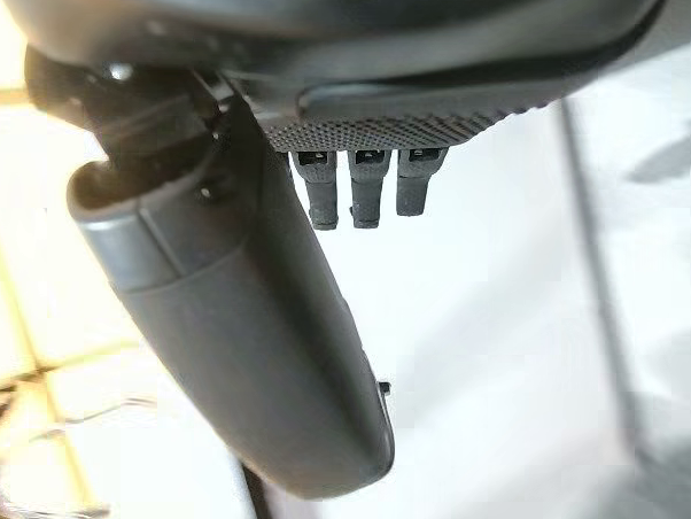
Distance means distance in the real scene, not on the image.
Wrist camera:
- Kindly provide the distance between the point at (629, 169) and the point at (139, 243). Answer in a sentence.
- The vector from the point at (629, 169) to the point at (139, 243) has a length of 981 millimetres.
- depth from camera for the point at (139, 243)
Use a full sentence.
- The camera's distance to the point at (139, 243) comes out to 49 millimetres.
- Between the point at (380, 26) and the point at (347, 404), which is at greater depth? Answer in a sentence.
- As for the point at (380, 26) and the point at (347, 404), the farther away is the point at (347, 404).
- i need the depth for the point at (294, 444)
Answer in a sentence.
- The z-distance from the camera to the point at (294, 444) is 73 millimetres.
- Is the camera closer to the point at (320, 482) than to the point at (655, 145)?
- yes
